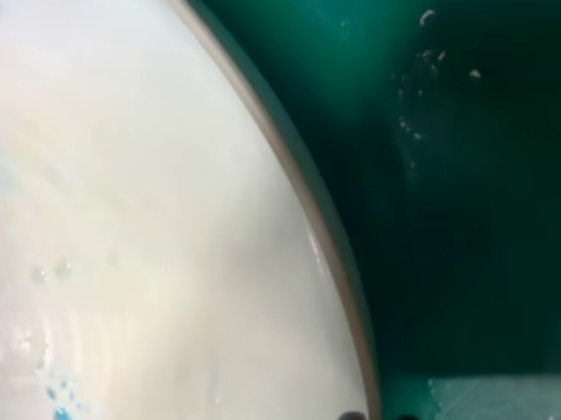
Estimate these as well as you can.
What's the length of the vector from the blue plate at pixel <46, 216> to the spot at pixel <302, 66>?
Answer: 6.0 centimeters
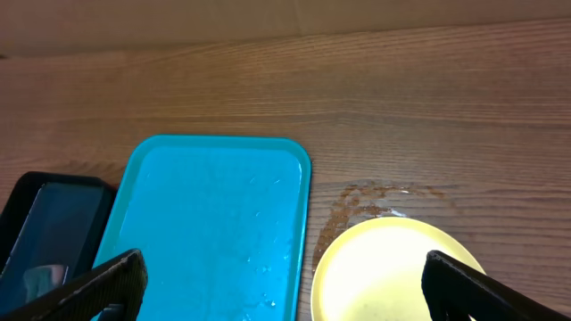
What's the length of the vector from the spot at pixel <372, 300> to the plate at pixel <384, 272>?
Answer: 3.4 centimeters
